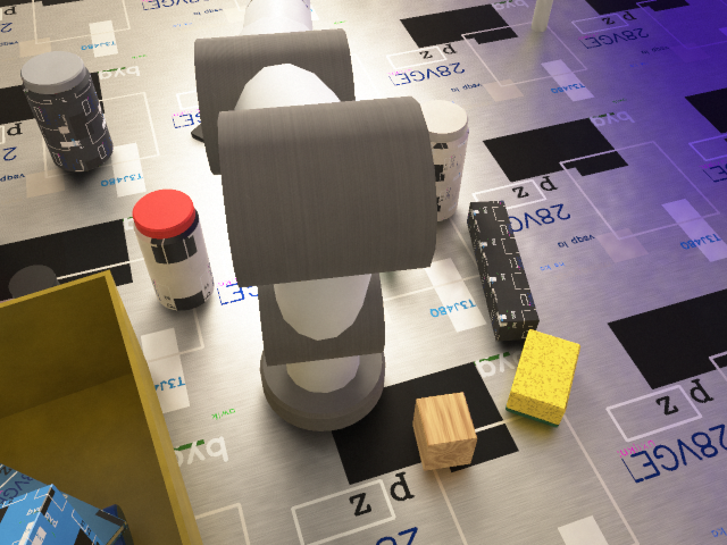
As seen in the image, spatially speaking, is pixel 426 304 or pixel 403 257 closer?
pixel 403 257

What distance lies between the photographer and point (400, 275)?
913 millimetres

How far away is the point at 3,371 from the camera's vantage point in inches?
28.44

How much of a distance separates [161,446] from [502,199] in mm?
612

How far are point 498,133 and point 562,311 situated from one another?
34.5cm

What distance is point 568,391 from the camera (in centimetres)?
76.1

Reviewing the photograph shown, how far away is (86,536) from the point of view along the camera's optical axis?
0.533 meters

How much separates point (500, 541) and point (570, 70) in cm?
82.1

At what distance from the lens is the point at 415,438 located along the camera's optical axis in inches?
30.15

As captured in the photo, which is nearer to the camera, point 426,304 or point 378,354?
point 378,354

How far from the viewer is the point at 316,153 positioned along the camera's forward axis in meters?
0.385

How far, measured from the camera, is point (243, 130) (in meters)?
0.391

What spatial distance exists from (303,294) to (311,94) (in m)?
0.143

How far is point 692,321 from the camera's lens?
0.871 metres

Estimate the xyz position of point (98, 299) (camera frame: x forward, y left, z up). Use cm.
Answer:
(70.6, 26.3, -2.6)

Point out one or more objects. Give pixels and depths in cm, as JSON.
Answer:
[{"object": "sponge", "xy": [543, 378], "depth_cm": 77.1}, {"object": "jar", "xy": [67, 110], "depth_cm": 94.6}, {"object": "block", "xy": [444, 430], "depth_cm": 70.9}, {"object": "box", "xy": [501, 271], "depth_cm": 86.8}]

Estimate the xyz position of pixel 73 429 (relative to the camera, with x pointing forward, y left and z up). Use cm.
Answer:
(76.4, 31.2, -16.9)
